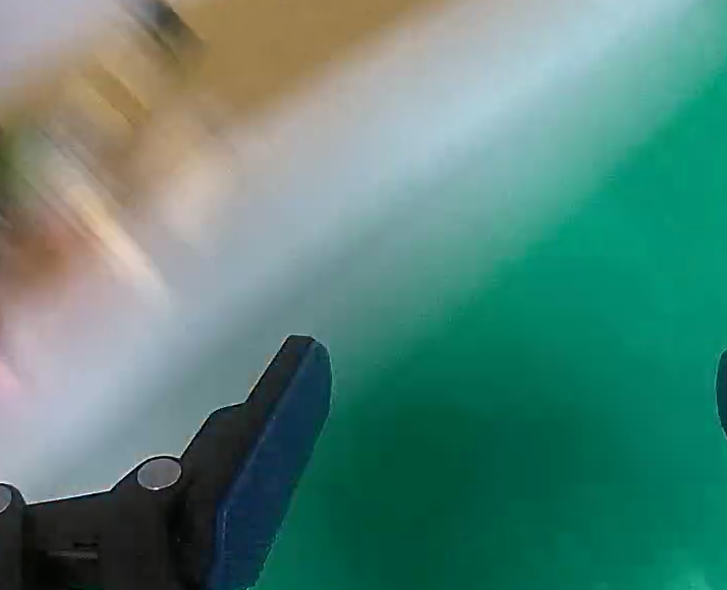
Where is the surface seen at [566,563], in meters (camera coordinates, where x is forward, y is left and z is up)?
(0.196, -0.064, -0.095)

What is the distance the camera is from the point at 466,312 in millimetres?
250

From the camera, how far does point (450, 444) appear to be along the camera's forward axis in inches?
8.83

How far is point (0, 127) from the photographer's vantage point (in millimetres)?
341

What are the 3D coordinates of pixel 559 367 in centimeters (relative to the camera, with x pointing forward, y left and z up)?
(23.3, -7.4, -2.9)

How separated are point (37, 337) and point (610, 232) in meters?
0.265

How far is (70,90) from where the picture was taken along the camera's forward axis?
34.9 centimetres

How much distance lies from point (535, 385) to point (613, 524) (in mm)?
61

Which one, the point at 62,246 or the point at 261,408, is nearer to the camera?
the point at 261,408

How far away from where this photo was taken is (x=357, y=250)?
268mm

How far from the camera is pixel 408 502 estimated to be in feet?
0.707

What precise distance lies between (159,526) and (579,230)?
22.9cm

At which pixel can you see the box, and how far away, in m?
(340,77), 0.326 m

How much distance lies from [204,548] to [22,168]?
1.035ft

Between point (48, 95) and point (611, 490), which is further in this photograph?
point (48, 95)

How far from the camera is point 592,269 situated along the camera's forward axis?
25.1 centimetres

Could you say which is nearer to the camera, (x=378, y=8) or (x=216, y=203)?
(x=216, y=203)

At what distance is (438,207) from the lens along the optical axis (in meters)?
0.274
